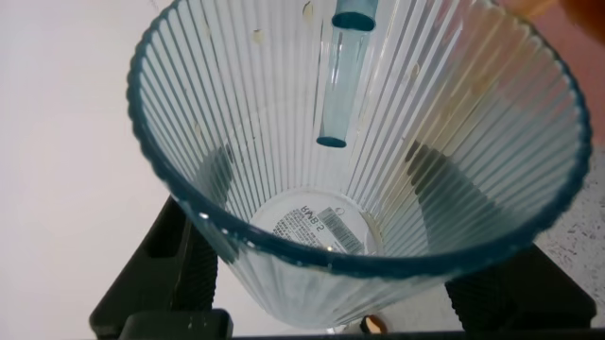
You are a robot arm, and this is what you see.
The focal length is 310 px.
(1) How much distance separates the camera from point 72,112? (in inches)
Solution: 12.5in.
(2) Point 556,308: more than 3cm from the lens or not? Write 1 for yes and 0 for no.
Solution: 1
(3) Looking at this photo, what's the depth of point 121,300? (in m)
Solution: 0.066m from the camera.
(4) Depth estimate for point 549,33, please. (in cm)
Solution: Roughly 14.4cm from the viewpoint.
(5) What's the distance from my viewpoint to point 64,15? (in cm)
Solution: 27.3cm or so.
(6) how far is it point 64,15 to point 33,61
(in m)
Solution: They're about 0.062m apart.
